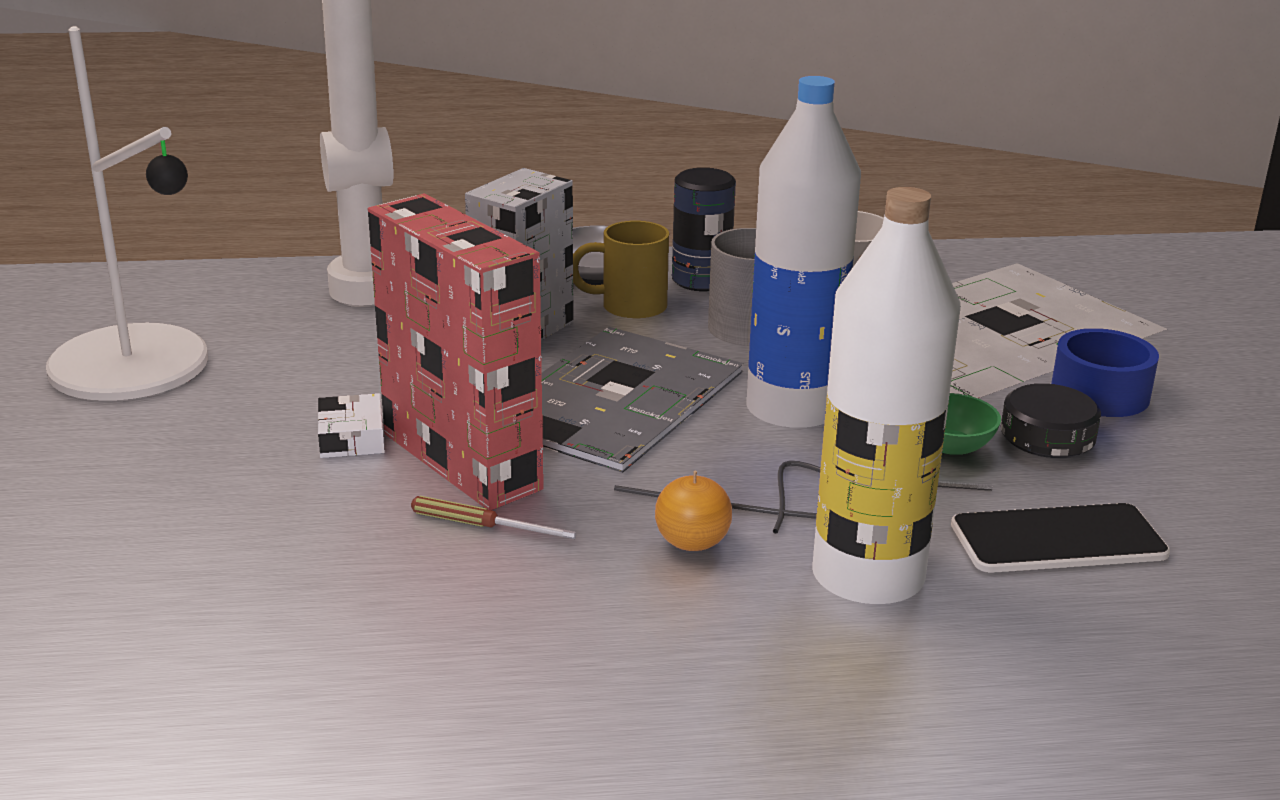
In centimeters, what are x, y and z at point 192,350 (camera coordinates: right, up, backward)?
(-43.7, 4.8, -145.5)

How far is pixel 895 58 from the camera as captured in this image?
458.3 cm

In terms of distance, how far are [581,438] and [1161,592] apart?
0.500 m

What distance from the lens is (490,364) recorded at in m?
1.173

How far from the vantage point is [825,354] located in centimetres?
133.8

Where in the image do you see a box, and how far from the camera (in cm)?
[459,347], 119.0 cm

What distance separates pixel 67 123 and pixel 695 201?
3.648m

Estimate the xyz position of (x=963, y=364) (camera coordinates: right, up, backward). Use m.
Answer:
(0.323, 0.035, -1.486)

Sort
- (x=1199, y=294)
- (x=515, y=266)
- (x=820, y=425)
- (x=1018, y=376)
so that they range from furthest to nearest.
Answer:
(x=1199, y=294), (x=1018, y=376), (x=820, y=425), (x=515, y=266)

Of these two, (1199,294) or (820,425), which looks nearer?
(820,425)

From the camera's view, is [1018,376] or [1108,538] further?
[1018,376]

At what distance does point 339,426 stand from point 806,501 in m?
0.410

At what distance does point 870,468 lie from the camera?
1.074 meters

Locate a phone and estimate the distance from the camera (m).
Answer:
(1058,537), 1.197 m

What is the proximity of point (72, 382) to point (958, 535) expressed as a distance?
81.9 centimetres

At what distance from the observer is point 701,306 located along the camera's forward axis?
159.9 cm

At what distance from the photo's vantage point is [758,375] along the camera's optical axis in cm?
136.4

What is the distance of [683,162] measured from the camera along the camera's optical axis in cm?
442.9

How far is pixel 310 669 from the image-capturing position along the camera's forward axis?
1.048 m
